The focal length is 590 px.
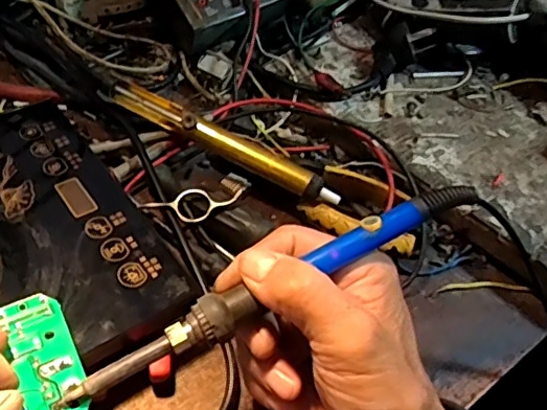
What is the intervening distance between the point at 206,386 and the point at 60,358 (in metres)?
0.099

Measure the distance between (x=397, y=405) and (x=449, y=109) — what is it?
305 mm

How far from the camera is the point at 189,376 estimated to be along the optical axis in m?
0.340

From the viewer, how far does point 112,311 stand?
30.4 centimetres

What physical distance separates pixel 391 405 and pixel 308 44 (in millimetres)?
366

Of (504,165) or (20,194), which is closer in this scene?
(20,194)

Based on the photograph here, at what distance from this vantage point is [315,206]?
1.370 ft

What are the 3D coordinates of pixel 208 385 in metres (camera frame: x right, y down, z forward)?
(-0.038, 0.102, 0.336)

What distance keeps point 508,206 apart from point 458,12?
173mm

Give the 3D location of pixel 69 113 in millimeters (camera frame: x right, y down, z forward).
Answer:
(-172, -77, 472)

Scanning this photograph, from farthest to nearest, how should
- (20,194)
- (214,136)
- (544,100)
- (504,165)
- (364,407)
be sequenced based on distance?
(544,100) > (504,165) > (214,136) > (20,194) > (364,407)

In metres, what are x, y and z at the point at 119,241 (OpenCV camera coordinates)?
(-0.091, 0.021, 0.339)

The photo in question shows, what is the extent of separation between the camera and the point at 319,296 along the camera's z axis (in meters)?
0.250

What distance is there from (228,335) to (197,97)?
29.0 centimetres

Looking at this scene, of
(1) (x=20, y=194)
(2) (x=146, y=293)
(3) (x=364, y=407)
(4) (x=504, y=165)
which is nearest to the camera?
(3) (x=364, y=407)

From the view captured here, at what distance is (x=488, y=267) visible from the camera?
433 millimetres

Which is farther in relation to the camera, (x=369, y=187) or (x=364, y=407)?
(x=369, y=187)

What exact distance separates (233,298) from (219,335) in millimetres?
17

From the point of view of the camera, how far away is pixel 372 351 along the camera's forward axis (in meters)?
0.253

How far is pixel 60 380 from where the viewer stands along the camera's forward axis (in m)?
0.261

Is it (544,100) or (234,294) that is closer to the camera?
(234,294)

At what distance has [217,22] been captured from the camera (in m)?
0.488

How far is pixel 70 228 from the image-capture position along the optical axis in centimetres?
75.8
